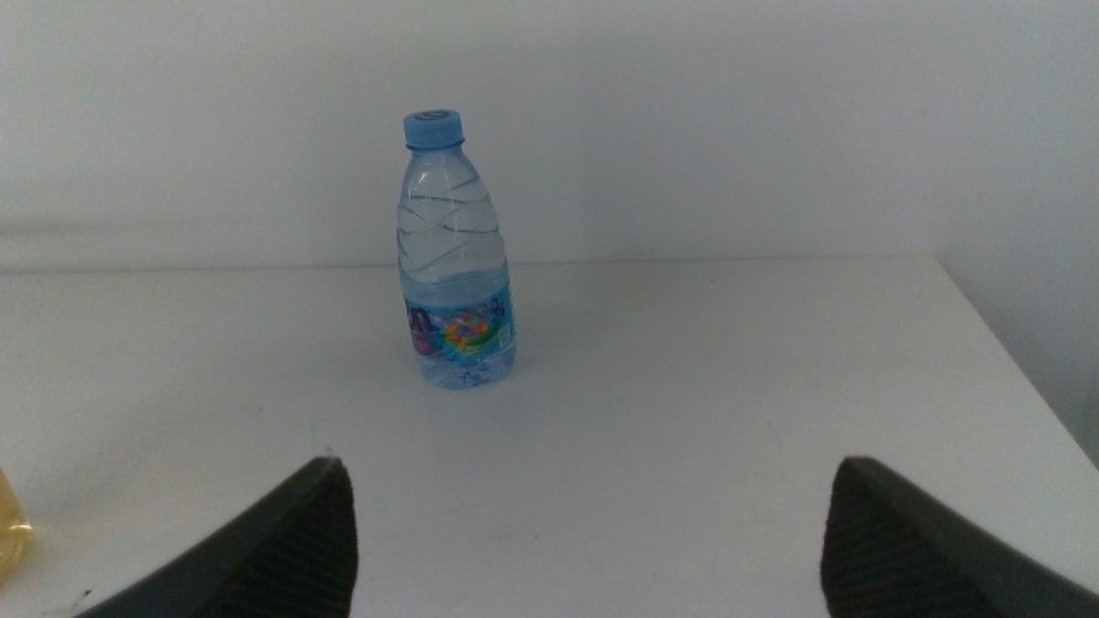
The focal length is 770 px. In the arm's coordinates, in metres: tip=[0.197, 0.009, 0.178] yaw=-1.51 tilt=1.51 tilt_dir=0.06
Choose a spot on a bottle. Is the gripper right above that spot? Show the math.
Bottle: pixel (455, 282)
Going straight down, the gripper lands: below the image
Gap right in the image ≈ -0.066 m
Gap up in the image ≈ 0.325 m
Image right, in the arm's axes = (cos(yaw), sin(yaw)) = (cos(-1.51), sin(-1.51)) = (0.061, -0.998)
Image up, in the arm's axes = (-sin(yaw), cos(yaw)) = (0.998, 0.061)
Move = gap right · image right + gap up · image up = -0.066 · (0.061, -0.998) + 0.325 · (0.998, 0.061) = (0.320, 0.086) m
New position = tip + move = (0.197, 0.009) + (0.320, 0.086) = (0.517, 0.095) m
Length of the move = √(0.320² + 0.086²) = 0.331 m
Lined up (within 0.02 m)? 0.331 ≥ 0.02, so no
